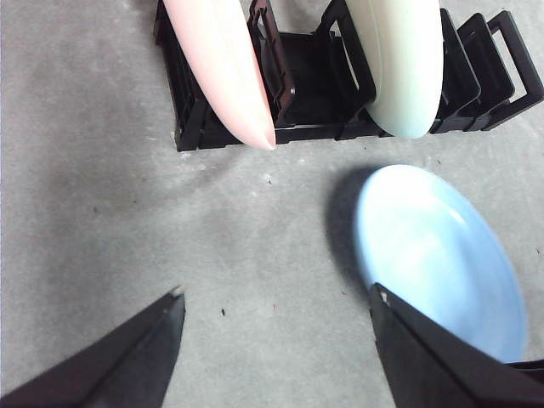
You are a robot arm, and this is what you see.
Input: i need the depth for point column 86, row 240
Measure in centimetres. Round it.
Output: about 28 centimetres
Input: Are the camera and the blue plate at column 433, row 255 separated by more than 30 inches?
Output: no
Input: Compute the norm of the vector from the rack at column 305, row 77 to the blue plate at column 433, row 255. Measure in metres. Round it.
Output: about 0.22 metres
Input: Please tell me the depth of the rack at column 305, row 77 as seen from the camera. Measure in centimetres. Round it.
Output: about 39 centimetres
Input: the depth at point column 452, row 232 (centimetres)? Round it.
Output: about 42 centimetres
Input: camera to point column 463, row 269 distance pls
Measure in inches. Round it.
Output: about 16 inches
